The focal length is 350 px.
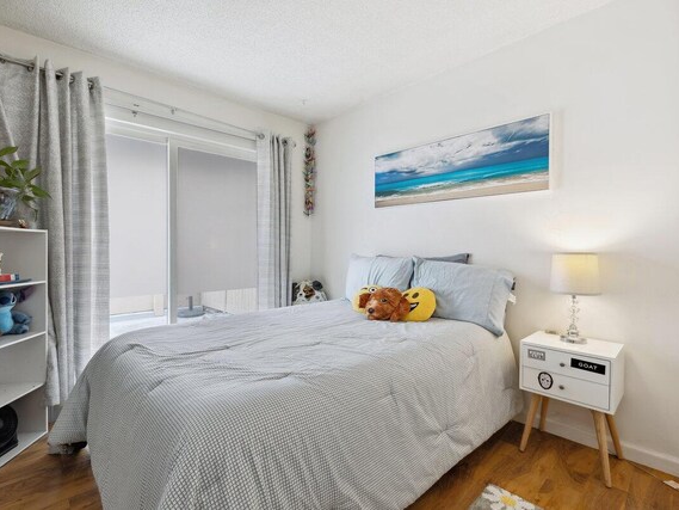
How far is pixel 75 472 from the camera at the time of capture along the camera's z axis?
68.5 inches

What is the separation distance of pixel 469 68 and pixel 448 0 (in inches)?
29.0

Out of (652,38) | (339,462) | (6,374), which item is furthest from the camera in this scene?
(6,374)

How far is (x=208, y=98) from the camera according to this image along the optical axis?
3065 millimetres

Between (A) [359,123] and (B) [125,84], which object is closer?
(B) [125,84]

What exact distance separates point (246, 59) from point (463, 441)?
2755 mm

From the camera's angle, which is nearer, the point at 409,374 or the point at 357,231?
the point at 409,374

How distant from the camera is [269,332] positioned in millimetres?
1864

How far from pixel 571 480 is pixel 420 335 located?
1.00m

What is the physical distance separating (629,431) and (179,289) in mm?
3239

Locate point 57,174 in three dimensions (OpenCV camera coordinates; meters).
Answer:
(-1.82, -0.52, 2.24)

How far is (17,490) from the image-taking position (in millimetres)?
1621

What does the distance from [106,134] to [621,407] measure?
3.83 meters

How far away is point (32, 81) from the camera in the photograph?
221 cm

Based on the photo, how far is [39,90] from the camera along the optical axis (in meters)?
2.23

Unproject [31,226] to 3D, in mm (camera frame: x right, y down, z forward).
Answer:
(-1943, -180, 2186)

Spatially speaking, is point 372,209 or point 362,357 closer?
point 362,357

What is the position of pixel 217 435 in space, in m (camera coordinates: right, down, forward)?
(-0.33, 0.48, 0.93)

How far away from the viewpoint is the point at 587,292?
1785 mm

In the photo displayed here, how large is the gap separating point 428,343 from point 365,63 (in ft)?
6.75

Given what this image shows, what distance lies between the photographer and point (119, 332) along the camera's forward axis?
9.19 feet

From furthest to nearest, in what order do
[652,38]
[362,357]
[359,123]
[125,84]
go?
[359,123] → [125,84] → [652,38] → [362,357]

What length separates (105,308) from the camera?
2.48m
